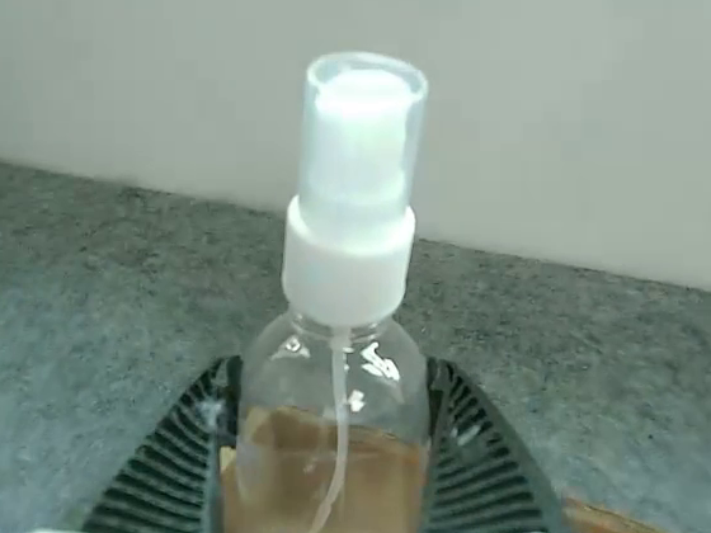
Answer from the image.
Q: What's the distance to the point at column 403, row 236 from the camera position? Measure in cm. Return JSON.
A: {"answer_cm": 9.4}
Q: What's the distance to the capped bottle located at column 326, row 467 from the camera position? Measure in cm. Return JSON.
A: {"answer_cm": 11.2}
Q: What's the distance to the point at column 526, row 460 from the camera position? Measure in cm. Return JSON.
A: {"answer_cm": 9.2}
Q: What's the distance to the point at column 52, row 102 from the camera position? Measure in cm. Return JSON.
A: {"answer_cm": 33.3}
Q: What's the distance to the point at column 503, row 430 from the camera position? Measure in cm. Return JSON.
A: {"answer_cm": 9.8}
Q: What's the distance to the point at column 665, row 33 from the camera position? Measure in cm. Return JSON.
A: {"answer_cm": 23.8}
